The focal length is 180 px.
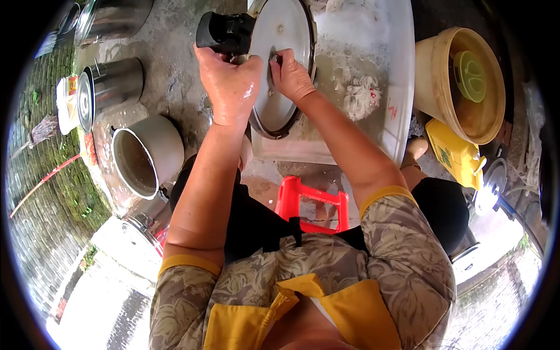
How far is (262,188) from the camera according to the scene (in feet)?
2.66

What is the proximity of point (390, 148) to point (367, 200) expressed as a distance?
33.9 centimetres

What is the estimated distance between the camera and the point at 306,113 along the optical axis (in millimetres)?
343

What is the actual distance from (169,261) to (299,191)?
539mm

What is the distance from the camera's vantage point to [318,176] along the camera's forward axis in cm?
72.8

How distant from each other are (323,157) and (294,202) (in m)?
0.22

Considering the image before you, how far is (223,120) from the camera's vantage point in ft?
0.65

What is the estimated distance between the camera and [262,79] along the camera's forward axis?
320 mm

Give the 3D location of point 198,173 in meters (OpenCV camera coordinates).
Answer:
(-0.108, -0.013, 0.219)

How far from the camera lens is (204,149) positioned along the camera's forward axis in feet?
0.70

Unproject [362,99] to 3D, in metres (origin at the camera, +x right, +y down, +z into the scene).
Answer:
(0.245, -0.252, 0.461)

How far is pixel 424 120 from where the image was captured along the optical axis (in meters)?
0.51

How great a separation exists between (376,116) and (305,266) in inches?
21.16

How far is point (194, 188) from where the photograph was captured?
0.22 metres

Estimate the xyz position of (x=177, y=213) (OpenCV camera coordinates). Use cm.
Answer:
(-15.5, 4.5, 23.3)

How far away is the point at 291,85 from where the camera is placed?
12.54 inches

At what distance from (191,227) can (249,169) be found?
1.827 feet

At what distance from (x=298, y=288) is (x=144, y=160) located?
95.2 centimetres
